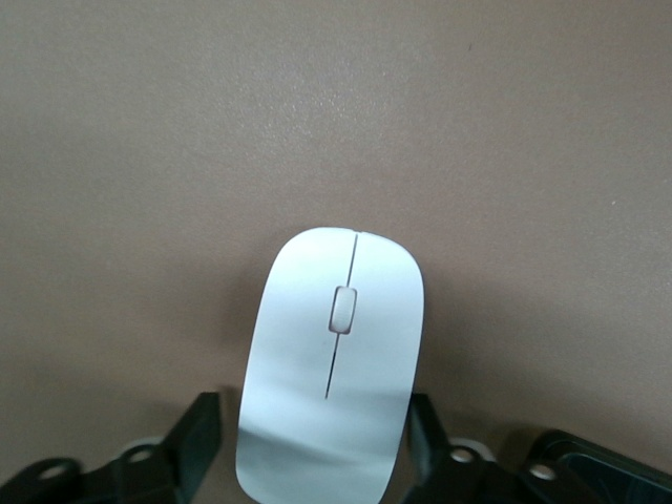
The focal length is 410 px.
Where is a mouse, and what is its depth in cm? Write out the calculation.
Position in the image: (330, 373)
Edges: (249, 356), (412, 385)
Size in the image = √((412 - 249)² + (385 - 356)²) = 166 px
Physical size ≈ 5.9 cm
Depth = focal length × physical size / size in the image = 410 × 5.9 / 166 = 14.6 cm
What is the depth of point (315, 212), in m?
0.159
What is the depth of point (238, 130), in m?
0.156
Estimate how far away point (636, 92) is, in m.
0.152
